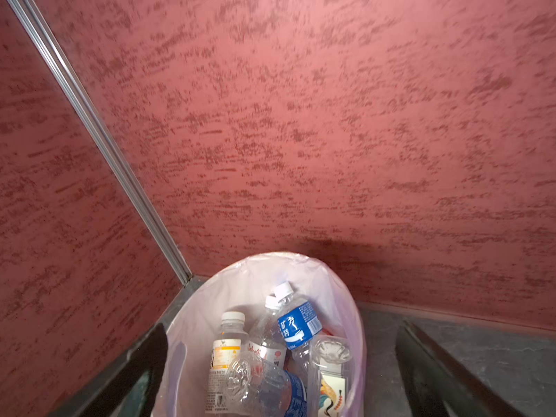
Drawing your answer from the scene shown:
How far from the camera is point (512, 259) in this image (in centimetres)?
42.6

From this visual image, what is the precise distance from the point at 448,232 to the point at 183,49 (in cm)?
59.2

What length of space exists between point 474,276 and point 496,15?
421 mm

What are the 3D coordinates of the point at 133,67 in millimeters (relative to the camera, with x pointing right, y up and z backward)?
(-311, 284, -496)

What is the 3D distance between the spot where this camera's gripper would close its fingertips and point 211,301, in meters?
0.335

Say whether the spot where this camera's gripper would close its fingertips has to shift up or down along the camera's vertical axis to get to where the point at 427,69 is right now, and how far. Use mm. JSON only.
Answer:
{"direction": "up", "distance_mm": 228}

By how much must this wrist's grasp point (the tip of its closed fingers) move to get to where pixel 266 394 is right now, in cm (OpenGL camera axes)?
(-1.3, -17.0, -20.4)

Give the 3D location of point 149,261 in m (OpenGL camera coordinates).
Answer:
(-0.430, -0.165, -0.787)

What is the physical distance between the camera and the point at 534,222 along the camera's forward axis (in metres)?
0.381

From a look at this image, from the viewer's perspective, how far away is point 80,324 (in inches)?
24.19

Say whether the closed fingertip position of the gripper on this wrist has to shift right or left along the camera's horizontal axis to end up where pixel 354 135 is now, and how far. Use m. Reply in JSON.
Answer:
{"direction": "right", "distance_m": 0.134}

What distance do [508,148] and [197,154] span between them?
1.900ft

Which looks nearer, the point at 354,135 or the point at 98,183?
the point at 354,135

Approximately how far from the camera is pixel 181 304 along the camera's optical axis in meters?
0.786

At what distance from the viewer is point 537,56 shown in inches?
10.92

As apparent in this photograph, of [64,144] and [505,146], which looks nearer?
[505,146]

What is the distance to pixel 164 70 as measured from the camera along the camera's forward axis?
0.469 meters

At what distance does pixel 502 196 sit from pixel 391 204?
16.2cm

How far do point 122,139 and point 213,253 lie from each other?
1.332 ft

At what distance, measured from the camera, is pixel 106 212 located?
669mm

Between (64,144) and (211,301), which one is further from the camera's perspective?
(64,144)

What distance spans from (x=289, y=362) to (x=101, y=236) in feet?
1.975

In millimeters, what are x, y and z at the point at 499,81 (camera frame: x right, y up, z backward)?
(289, 156, -301)

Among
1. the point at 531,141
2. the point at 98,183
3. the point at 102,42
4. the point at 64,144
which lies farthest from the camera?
the point at 98,183

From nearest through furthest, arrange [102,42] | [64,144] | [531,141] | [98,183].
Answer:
[531,141] < [102,42] < [64,144] < [98,183]

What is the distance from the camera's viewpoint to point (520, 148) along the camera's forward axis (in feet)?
1.091

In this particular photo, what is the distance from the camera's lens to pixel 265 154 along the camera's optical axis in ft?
1.606
